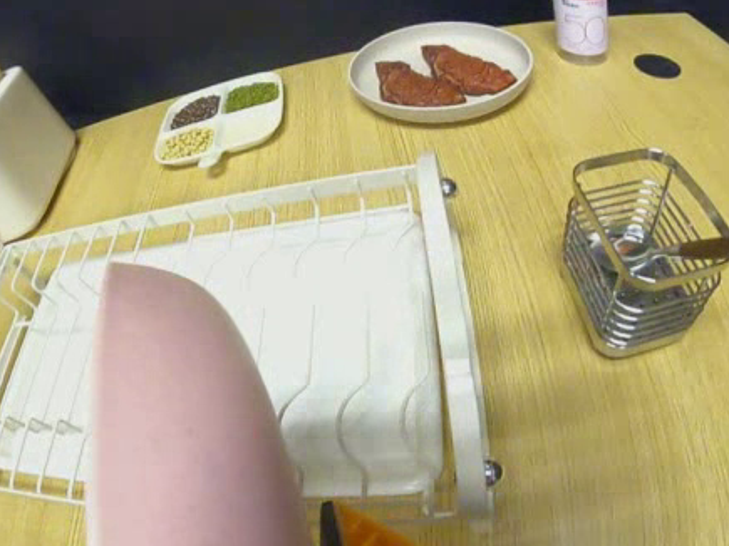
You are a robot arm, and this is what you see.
viewer distance to the spot at (404, 516) (centimetres): 28.1
d(the spot at (697, 444), the spot at (724, 265)) (centimetres): 12.6
the spot at (724, 265) depth (centimetres): 23.2
the spot at (537, 463) camera distance (centimetres): 28.9
closest to lens, the spot at (697, 444) or the spot at (270, 34): spot at (697, 444)
dist the spot at (270, 34) to the spot at (518, 247) (centimetres): 49.6
sensor-to-spot at (518, 247) distance (centimetres): 39.0
estimated depth of the spot at (481, 258) (centimetres): 39.0
